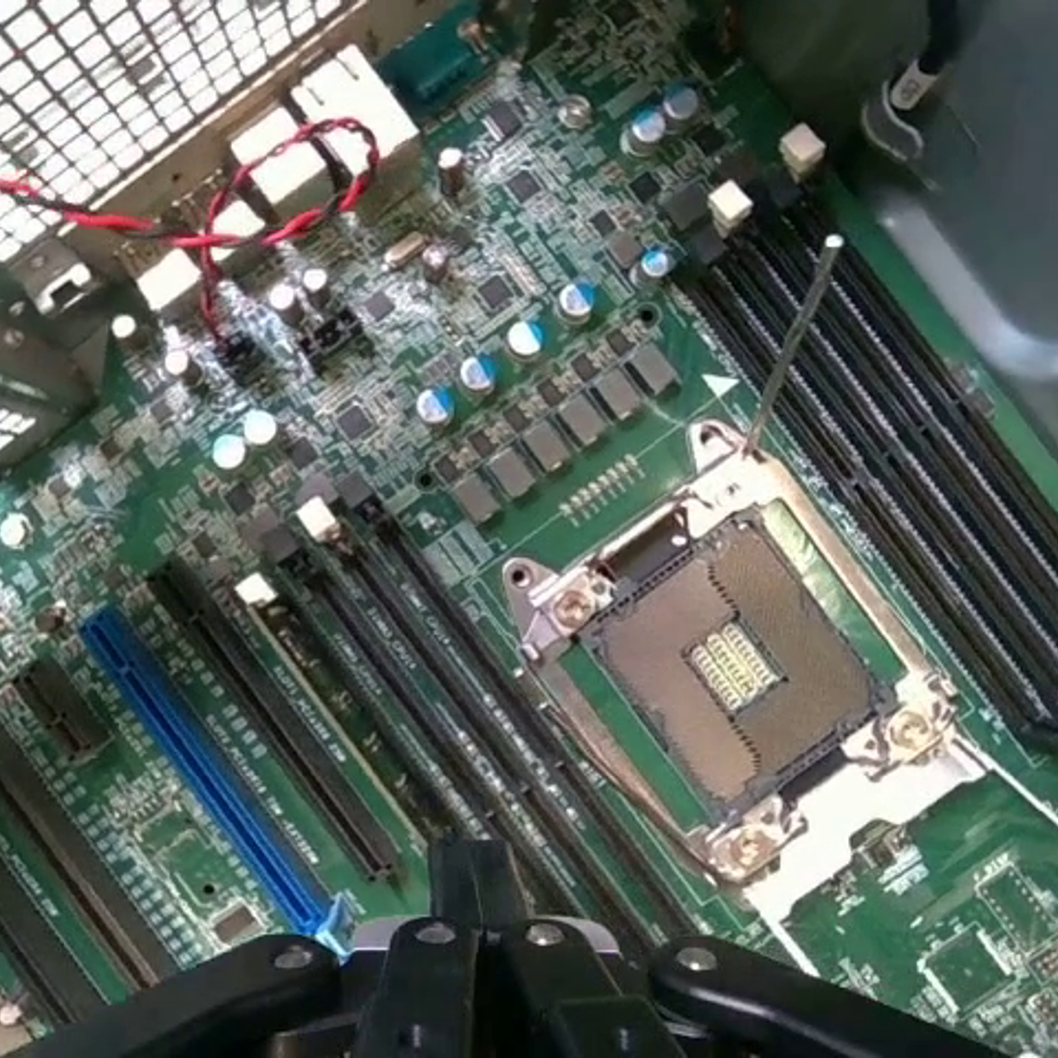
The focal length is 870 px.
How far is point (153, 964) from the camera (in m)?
0.211
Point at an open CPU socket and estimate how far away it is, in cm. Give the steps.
Position in the image: (741, 660)
Endpoints: (602, 770), (869, 576)
Apparent size = √((869 - 602)² + (770 - 576)²) = 330 px
Real size ≈ 7.9 cm
Depth = focal length × real size / apparent size = 870 × 7.9 / 330 = 20.8 cm
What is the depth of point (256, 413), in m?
0.205
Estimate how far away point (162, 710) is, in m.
0.203
